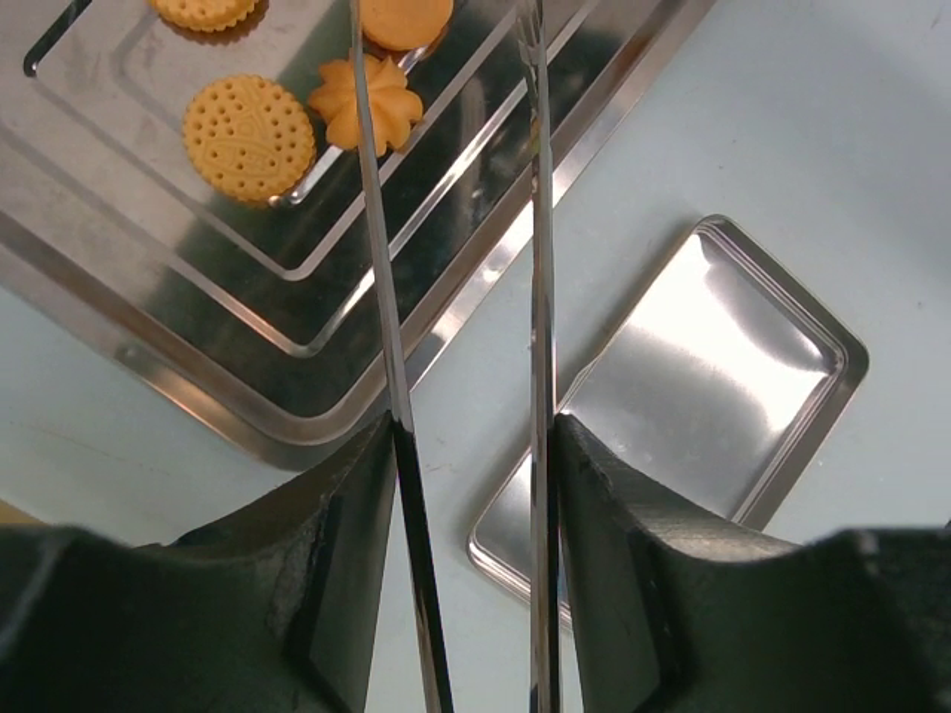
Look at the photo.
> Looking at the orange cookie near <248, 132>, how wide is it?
Somewhere near 48mm.
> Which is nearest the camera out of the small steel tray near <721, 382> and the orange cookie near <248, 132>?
The orange cookie is the nearer one.
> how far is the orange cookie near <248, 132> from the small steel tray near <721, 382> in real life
Straight line: 236mm.
